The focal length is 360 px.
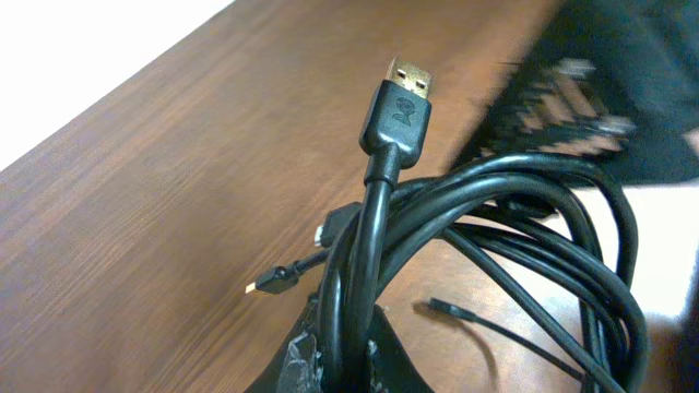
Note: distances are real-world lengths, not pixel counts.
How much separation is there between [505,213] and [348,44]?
0.480m

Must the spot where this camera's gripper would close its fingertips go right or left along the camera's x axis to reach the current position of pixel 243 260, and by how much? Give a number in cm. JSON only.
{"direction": "left", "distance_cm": 10.8}

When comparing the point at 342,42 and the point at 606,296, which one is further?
the point at 342,42

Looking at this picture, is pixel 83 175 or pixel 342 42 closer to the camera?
pixel 83 175

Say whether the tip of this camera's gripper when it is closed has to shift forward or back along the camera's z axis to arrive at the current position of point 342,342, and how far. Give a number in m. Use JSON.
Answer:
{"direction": "back", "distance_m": 0.019}

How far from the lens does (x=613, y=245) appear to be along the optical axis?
32.9 cm

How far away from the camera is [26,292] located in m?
0.366

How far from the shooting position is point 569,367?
280 mm

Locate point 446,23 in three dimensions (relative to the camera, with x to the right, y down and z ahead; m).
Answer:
(0.146, -0.265, 0.538)

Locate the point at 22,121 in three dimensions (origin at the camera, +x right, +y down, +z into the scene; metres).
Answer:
(-0.430, -0.099, 0.461)

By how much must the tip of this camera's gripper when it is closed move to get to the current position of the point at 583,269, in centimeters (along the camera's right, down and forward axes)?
(8.0, -0.9, 2.4)

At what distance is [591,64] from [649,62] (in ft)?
0.043

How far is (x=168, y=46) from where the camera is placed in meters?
0.577

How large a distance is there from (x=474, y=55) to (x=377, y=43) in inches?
5.58

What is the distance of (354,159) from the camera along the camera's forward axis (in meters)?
0.414

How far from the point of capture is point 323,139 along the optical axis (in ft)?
1.431

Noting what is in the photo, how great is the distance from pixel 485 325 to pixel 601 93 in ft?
0.816

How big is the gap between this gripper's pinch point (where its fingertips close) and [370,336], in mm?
21

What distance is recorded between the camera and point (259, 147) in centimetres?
43.9

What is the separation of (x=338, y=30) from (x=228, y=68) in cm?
17.9

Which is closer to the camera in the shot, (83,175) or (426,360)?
(426,360)

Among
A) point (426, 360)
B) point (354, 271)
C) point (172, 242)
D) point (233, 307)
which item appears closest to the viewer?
point (354, 271)

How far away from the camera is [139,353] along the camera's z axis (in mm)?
321

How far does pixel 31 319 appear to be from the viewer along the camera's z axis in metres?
0.349

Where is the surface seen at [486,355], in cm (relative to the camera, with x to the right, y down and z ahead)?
(11.3, 13.1, 29.2)

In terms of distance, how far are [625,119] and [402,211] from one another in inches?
2.86

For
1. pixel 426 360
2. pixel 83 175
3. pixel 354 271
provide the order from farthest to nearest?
pixel 83 175 > pixel 426 360 > pixel 354 271
